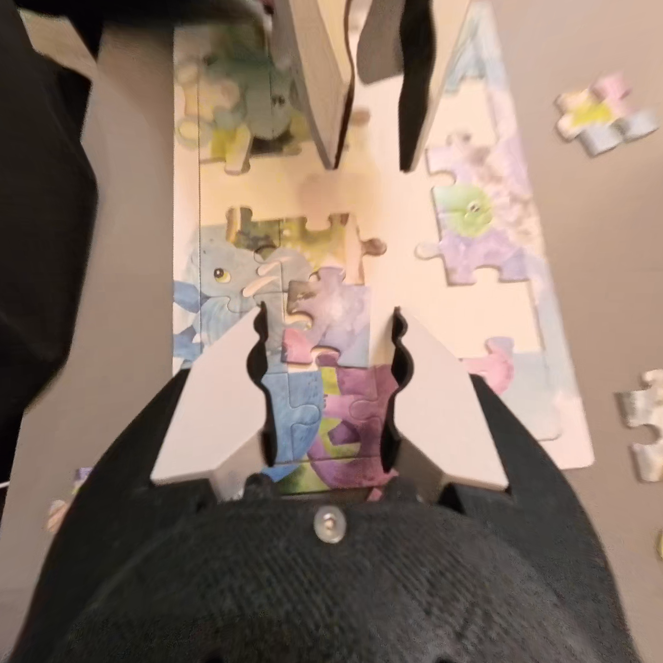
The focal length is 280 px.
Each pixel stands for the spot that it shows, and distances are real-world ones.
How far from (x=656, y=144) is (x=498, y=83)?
0.11 meters

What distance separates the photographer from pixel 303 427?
0.15 meters

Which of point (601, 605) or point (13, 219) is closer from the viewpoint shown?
point (601, 605)

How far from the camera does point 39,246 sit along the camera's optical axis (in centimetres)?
14.2

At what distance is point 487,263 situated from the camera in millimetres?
162

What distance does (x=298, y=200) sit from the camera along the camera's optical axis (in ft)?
0.55

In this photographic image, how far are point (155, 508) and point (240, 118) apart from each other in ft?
0.70

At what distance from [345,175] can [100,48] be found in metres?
0.19

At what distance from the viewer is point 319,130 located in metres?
0.10

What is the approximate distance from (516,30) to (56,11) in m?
0.32

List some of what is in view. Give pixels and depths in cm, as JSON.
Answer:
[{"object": "grey-brown tabletop", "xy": [609, 251], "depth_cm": 16.4}, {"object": "flat white puzzle tray", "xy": [394, 201], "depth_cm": 16.9}]

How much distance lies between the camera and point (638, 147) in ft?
0.58

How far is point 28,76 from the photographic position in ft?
0.47

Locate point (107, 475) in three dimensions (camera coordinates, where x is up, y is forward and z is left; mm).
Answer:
(-31, 61, 49)

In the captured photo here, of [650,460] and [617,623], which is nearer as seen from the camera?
[617,623]

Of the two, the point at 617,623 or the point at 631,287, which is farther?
the point at 631,287

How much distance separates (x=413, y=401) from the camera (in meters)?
0.08

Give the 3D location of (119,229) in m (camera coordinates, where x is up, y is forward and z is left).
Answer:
(0.061, 0.166, 0.127)
